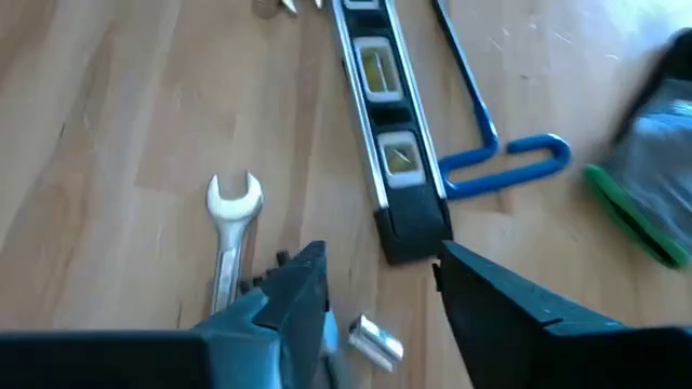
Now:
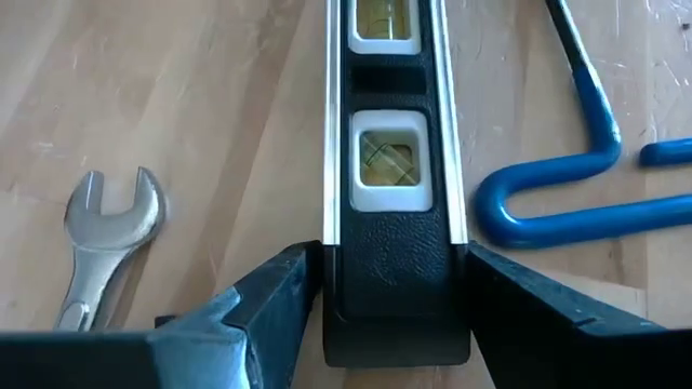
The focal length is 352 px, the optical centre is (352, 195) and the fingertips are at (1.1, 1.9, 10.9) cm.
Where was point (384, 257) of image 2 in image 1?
[410, 209]
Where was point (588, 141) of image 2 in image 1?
[483, 141]
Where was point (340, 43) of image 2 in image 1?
[362, 97]
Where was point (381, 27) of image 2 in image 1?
[377, 83]
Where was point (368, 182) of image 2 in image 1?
[392, 172]
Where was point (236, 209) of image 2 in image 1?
[304, 191]
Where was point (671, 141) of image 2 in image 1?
[521, 138]
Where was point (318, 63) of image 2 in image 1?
[336, 101]
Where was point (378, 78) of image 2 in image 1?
[387, 115]
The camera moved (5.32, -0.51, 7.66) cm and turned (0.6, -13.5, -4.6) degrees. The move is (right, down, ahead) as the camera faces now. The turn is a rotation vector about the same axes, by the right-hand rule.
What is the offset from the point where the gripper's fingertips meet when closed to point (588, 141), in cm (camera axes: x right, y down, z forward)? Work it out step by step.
Same point in image 1: (483, 141)
Lens distortion: small, but there's too little parallax to triangulate reliably
Depth by eye ≈ 11.2 cm
Right of the camera = (x − centre x) × depth ÷ focal length = (588 − 352) × 11.2 ÷ 352 = 7.5 cm
Down from the camera = (y − centre y) × depth ÷ focal length = (141 − 195) × 11.2 ÷ 352 = -1.7 cm
From the fingertips = (right, down, depth) − fingertips = (7.5, -1.7, 11.2) − (1.1, 1.9, 10.9) = (6.4, -3.6, 0.3) cm
Would the fingertips close on that exact spot? no
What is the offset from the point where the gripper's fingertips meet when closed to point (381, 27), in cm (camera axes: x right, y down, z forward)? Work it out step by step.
Same point in image 1: (377, 83)
Lens distortion: small
Corrected for the turn = (377, 83) rotated by (-0.6, 13.5, 4.6) degrees = (472, 88)
Parallax in x = 472 − 381 = 91 px
Pixels from centre = 472 − 352 = 120 px
Depth = (focal length × move right − pixels from centre × move ahead) ÷ parallax = (352 × 5.32 − 120 × 7.66) ÷ 91 = (1872.64 − 919.2) ÷ 91 = 953.44 ÷ 91 = 10.5 cm
Right of the camera = (x − centre x) × depth ÷ focal length = (381 − 352) × 10.5 ÷ 352 = 0.9 cm
Down from the camera = (y − centre y) × depth ÷ focal length = (27 − 195) × 10.5 ÷ 352 = -5.0 cm
From the fingertips = (right, down, depth) − fingertips = (0.9, -5.0, 10.5) − (1.1, 1.9, 10.9) = (-0.2, -6.9, -0.4) cm
Would the fingertips close on that exact spot? no
